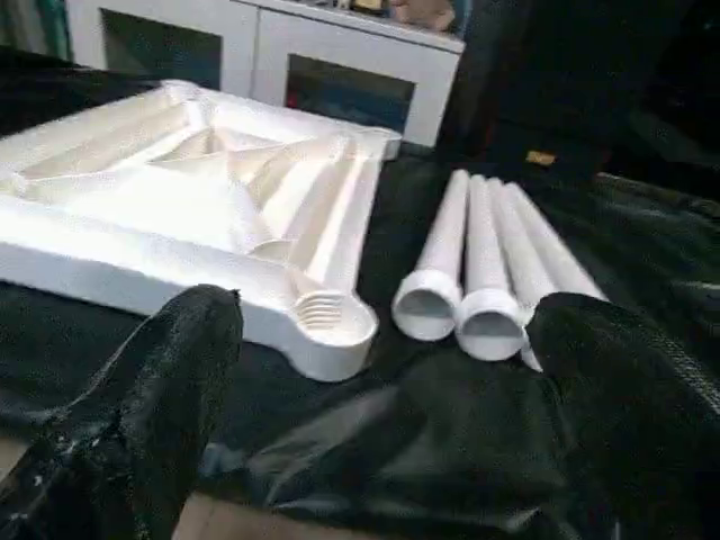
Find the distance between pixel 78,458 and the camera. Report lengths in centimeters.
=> roughly 5.0 centimeters
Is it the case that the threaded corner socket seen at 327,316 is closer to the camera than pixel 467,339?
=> yes
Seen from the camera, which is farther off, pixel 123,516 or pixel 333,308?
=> pixel 333,308
